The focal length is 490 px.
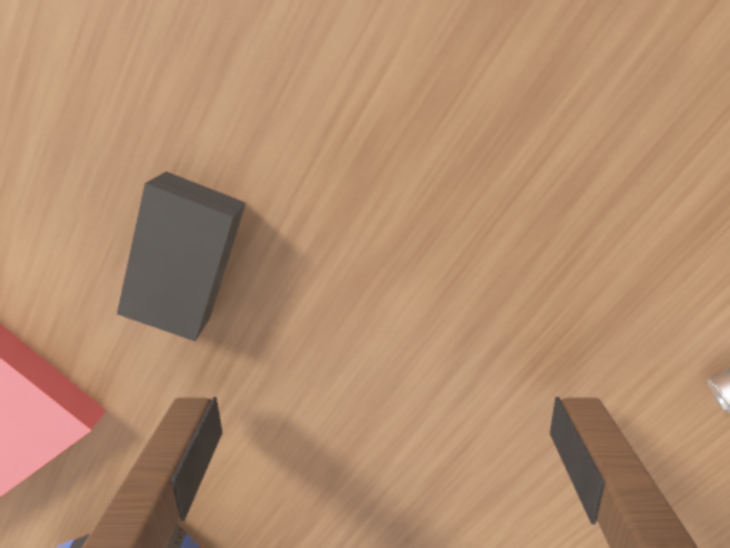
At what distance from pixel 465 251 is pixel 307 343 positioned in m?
0.053

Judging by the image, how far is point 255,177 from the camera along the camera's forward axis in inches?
4.90

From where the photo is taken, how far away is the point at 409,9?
0.353 feet

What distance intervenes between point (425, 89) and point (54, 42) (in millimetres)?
86

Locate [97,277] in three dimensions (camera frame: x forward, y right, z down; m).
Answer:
(0.138, -0.075, 0.001)

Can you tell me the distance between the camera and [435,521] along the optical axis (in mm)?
174

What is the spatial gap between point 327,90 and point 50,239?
86mm

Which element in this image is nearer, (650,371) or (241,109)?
(241,109)

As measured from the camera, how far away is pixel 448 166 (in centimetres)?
12.2

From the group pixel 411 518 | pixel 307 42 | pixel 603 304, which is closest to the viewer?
pixel 307 42

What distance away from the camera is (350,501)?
0.562 ft

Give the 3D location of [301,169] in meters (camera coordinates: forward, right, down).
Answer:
(0.123, -0.016, -0.026)

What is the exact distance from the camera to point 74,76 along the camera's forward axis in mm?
116

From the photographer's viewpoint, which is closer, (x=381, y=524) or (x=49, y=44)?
(x=49, y=44)

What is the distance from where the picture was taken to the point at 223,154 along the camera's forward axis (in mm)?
122

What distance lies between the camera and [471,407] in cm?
15.3

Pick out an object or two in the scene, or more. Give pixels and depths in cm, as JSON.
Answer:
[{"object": "block", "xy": [178, 254], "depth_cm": 12.1}]

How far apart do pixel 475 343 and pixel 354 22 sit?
9.0 centimetres
